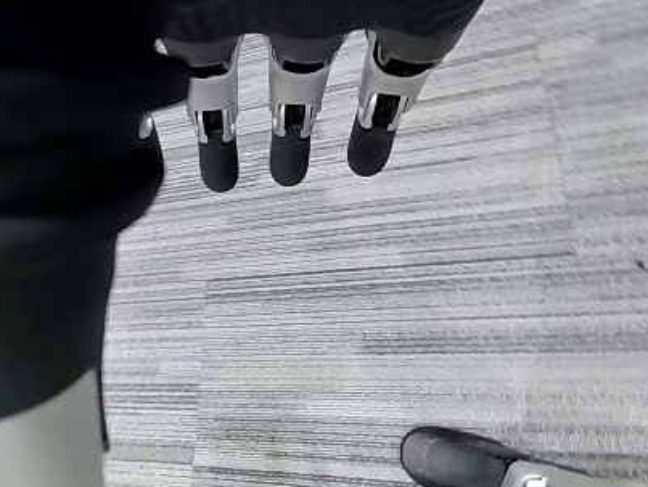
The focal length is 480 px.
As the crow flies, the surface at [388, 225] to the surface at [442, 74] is 22.2 centimetres.
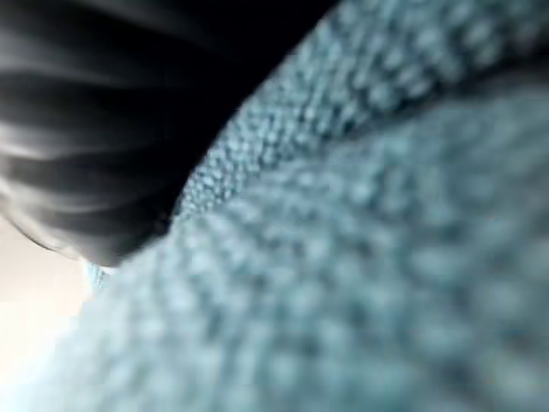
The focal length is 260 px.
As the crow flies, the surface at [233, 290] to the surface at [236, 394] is 2.4 centimetres.
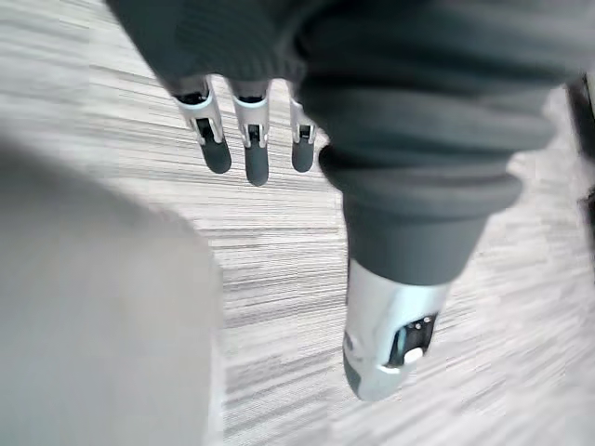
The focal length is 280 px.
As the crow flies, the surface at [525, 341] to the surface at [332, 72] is 142.0 centimetres.
